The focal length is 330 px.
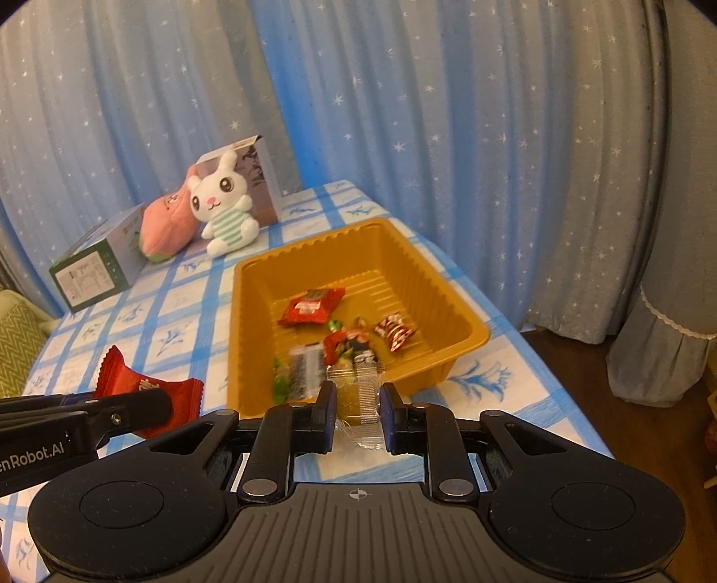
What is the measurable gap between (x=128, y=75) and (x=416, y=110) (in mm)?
801

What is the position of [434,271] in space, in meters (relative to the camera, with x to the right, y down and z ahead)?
(0.077, -0.040, 0.330)

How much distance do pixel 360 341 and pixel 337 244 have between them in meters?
0.17

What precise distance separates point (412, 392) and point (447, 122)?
2.271ft

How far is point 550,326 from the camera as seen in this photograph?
122.4 cm

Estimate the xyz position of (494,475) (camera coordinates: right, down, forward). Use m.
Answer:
(0.033, 0.040, 0.069)

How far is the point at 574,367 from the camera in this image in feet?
3.65

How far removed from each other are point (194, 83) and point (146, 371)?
770mm

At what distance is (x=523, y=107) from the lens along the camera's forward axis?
713mm

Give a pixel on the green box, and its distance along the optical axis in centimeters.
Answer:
(96,268), 56.7 centimeters

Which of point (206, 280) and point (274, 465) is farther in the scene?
point (206, 280)

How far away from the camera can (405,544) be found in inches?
1.70

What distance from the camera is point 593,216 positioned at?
2.885ft

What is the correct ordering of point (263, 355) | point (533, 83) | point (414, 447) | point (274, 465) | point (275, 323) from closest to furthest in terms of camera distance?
point (274, 465)
point (414, 447)
point (263, 355)
point (275, 323)
point (533, 83)

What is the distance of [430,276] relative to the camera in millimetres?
326

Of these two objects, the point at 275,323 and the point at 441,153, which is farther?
the point at 441,153

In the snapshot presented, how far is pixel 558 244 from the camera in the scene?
1005mm

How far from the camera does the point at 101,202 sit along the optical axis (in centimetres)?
81.9
